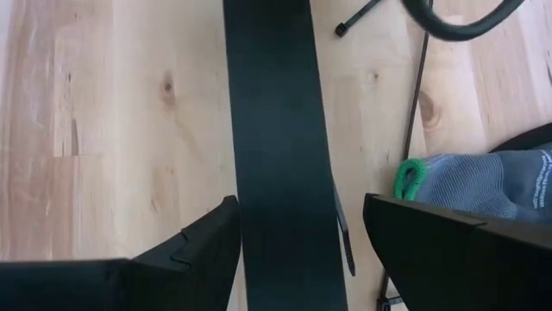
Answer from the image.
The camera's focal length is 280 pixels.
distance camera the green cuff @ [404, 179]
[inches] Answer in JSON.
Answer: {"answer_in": 6.9}
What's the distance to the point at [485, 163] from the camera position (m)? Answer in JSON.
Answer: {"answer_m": 0.180}
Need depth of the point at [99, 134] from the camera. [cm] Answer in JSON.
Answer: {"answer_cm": 19.9}
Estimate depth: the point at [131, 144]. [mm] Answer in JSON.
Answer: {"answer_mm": 199}
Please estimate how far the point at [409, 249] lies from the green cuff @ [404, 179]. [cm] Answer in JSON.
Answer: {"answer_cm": 10.3}
